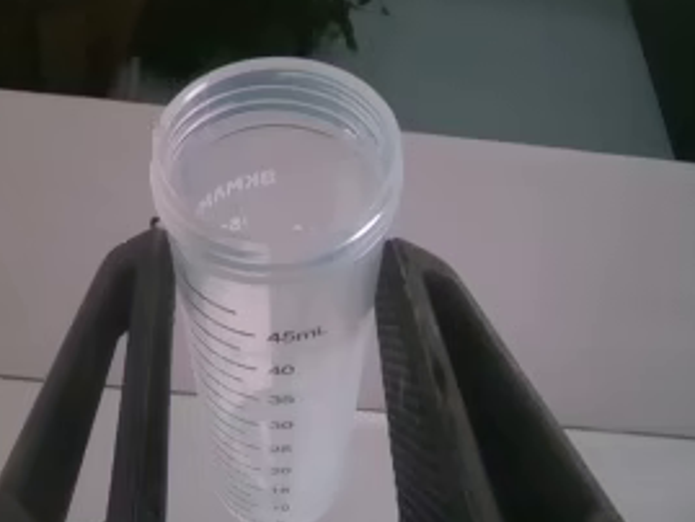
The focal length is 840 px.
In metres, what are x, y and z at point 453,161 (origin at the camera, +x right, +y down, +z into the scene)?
(0.145, -0.140, 1.248)

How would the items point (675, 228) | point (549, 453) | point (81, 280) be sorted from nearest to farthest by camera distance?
1. point (549, 453)
2. point (81, 280)
3. point (675, 228)

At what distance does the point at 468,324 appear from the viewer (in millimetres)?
111

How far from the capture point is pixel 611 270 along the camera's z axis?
1320 millimetres

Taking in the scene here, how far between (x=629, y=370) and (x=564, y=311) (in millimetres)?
144

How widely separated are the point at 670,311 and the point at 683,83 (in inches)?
120.10

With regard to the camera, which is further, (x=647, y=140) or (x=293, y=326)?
(x=647, y=140)

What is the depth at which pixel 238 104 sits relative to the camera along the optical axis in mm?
125

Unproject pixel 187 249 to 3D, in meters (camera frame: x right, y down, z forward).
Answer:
(-0.023, -0.002, 0.117)

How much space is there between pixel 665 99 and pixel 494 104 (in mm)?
826

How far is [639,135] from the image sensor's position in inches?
156.42

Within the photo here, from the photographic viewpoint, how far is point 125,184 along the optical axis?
115.6 cm

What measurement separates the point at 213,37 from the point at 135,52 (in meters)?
0.325

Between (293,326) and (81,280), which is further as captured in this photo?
(81,280)

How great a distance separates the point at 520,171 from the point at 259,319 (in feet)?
3.889

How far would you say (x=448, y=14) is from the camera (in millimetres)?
4022

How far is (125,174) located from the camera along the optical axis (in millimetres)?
1155

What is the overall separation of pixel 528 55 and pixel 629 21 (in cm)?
58.9

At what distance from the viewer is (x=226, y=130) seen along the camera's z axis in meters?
0.125

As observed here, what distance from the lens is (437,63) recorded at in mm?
3884

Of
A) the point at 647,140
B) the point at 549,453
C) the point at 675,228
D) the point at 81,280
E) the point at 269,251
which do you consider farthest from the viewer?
the point at 647,140

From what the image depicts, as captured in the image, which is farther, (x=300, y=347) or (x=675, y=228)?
(x=675, y=228)

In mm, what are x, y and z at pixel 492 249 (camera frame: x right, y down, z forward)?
(203, -15, 1272)
